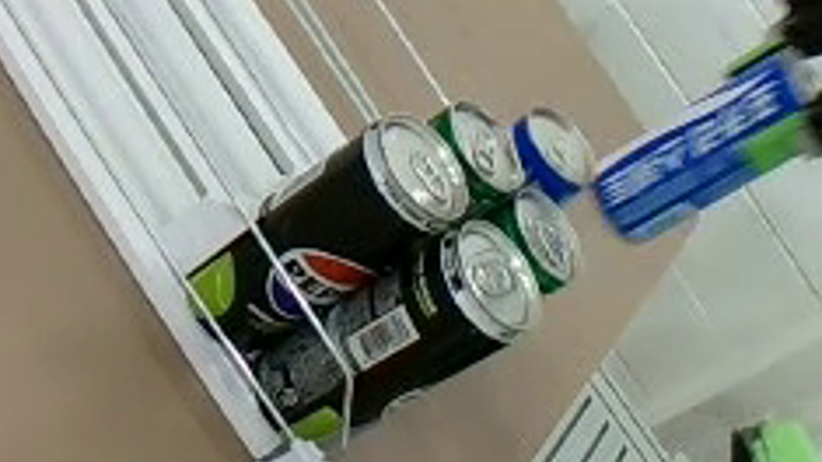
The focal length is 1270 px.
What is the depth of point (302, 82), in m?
0.772
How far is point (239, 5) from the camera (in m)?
0.764
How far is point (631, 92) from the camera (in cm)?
220.8
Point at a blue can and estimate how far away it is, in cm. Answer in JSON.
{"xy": [739, 131], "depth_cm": 63.6}
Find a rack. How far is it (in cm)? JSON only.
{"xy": [148, 61], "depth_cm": 67.1}
